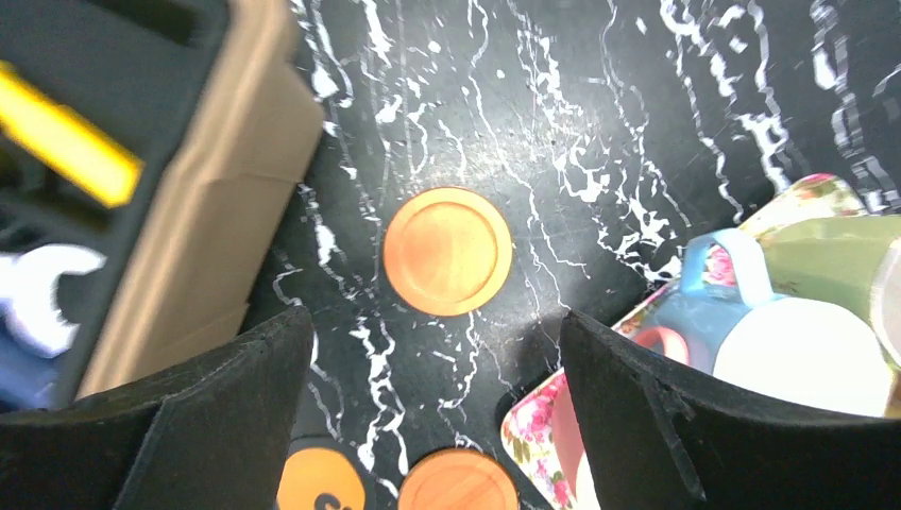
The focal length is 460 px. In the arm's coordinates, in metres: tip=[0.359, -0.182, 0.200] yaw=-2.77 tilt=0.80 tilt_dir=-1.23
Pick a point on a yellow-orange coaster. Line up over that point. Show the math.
Yellow-orange coaster: at (448, 241)
Going straight down, the gripper lands at: (432, 266)
Gap right in the image ≈ 0.012 m
Gap up in the image ≈ 0.017 m
Image right, in the arm's axes = (cos(yaw), sin(yaw)) = (cos(-2.77), sin(-2.77)) = (-0.932, -0.363)
Image up, in the arm's axes = (-sin(yaw), cos(yaw)) = (0.363, -0.932)
Move = gap right × image right + gap up × image up = 0.012 × (-0.932, -0.363) + 0.017 × (0.363, -0.932) = (-0.005, -0.020) m
Goal = tip + move = (0.359, -0.182) + (-0.005, -0.020) = (0.354, -0.202) m
Distance to move = √((-0.005)² + (-0.020)²) = 0.021 m
Lined up already (within 0.02 m)? 0.021 ≥ 0.02, so no
